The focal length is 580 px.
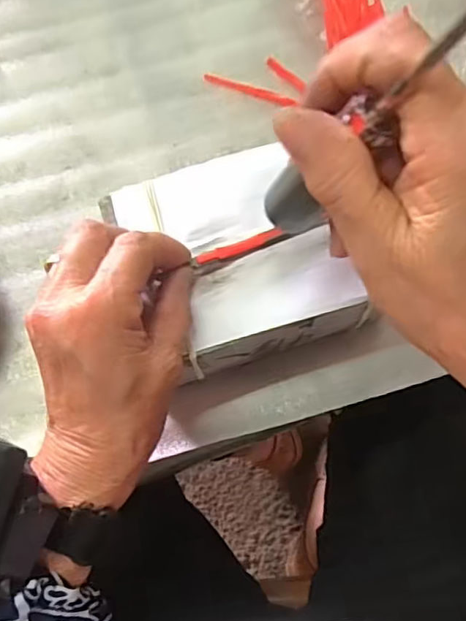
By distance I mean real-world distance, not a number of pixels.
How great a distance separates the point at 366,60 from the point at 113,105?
248mm

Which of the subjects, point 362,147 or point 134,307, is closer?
point 362,147

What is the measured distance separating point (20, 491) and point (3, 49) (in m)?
0.319

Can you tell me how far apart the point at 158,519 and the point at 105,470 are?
8.04 inches

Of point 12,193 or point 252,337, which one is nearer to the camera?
point 252,337

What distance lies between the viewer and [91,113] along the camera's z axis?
0.403 metres

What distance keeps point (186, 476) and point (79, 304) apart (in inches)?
26.52

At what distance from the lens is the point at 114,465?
24.1cm

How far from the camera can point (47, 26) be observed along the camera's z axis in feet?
1.384

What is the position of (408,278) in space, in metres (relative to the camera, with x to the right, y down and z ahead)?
(0.057, -0.009, 0.200)

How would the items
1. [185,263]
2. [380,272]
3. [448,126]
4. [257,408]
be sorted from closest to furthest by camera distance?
[448,126], [380,272], [185,263], [257,408]

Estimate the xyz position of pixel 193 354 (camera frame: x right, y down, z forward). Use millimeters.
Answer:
(-20, 23, 293)

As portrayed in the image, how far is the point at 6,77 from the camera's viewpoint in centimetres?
40.8

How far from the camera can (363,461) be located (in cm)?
43.4

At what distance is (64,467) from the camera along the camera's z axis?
0.245 meters

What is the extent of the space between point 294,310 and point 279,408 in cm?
6.8

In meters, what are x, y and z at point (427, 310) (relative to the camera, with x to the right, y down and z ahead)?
(0.064, 0.001, 0.200)

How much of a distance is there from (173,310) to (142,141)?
0.163m

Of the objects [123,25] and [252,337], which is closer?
[252,337]

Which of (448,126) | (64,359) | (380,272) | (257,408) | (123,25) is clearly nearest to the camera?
(448,126)

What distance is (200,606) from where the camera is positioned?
0.394 meters

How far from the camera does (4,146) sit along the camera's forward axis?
0.390 m

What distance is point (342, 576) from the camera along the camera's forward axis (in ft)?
1.342
